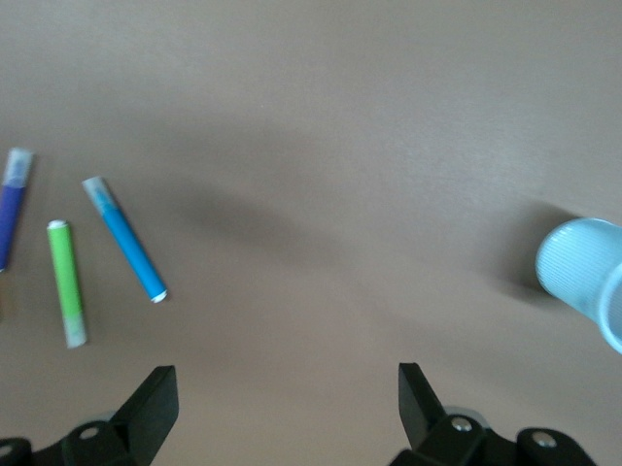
I can touch the blue cup with my fingertips by moving 8.5 inches to the right, 0.5 inches up and 4.7 inches forward.
The forward distance from the fingertips along the approach axis to the blue marker is 7.7 inches.
To point straight at the blue marker, the robot's hand shifts in its camera picture up.
The lateral move that lines the hand up with the blue marker is 6.5 inches to the left.
